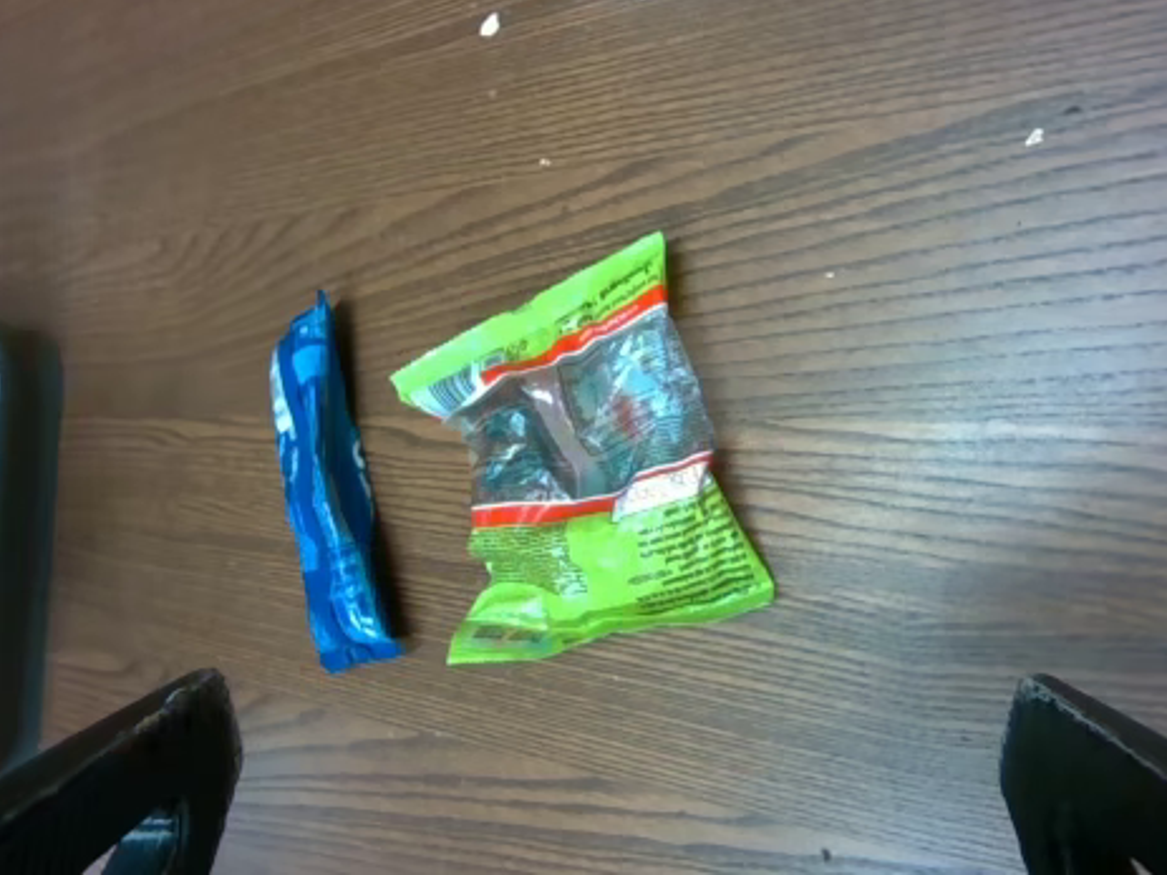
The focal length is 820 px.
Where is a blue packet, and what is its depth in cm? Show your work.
Location: (316, 434)
Endpoints: (293, 321), (360, 663)
Size in pixels = √((360 − 293)² + (663 − 321)²) = 349 px
Physical size ≈ 18.6 cm
Depth = focal length × physical size ÷ size in pixels = 820 × 18.6 ÷ 349 = 43.7 cm
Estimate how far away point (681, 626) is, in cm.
35.6
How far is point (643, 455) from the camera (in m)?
0.34
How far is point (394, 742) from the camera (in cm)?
43.0
